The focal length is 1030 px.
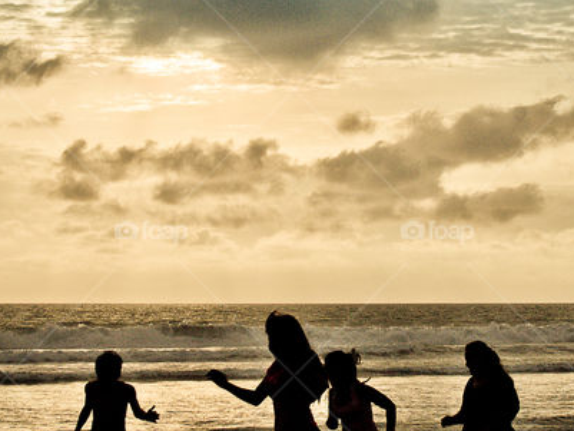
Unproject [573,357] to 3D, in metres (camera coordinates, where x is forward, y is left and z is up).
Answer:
(41.84, -11.90, -5.93)

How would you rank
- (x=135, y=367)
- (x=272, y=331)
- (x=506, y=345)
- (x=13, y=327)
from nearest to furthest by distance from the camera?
(x=272, y=331)
(x=135, y=367)
(x=506, y=345)
(x=13, y=327)

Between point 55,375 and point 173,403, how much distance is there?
977 cm

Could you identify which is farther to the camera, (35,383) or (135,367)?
(135,367)

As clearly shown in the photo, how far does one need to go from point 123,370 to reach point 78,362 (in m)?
3.16

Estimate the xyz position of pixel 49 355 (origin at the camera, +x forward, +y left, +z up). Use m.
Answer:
(43.34, 9.61, -5.75)

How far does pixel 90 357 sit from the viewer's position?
4337 centimetres

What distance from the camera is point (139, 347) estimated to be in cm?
5555

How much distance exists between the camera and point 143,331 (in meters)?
60.4

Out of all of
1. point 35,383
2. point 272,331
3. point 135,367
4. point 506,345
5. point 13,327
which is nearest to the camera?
point 272,331

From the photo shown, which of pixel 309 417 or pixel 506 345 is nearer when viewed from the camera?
pixel 309 417

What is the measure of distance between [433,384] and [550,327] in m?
39.0

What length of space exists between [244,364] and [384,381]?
9414 mm

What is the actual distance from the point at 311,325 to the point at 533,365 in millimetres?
37428

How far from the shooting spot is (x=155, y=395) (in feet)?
91.1

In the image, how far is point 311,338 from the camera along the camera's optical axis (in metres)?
60.3

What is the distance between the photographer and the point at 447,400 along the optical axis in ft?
83.1

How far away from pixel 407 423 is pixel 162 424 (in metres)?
4.98

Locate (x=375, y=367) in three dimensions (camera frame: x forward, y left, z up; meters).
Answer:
(38.68, -3.34, -5.74)

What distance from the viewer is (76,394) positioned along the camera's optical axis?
2815 cm

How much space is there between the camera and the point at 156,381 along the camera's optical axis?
107ft

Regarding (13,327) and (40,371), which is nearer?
(40,371)

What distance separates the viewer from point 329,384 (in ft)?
28.9
